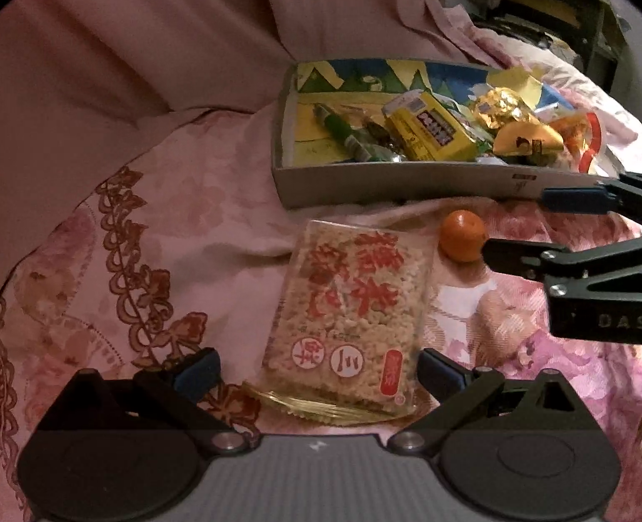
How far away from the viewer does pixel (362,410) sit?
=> Approx. 133 millimeters
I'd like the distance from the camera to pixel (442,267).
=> Approx. 185 millimeters
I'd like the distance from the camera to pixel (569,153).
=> Approx. 198 millimeters
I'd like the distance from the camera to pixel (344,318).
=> Approx. 149 millimeters
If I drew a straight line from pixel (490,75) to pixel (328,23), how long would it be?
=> Approx. 268 millimeters
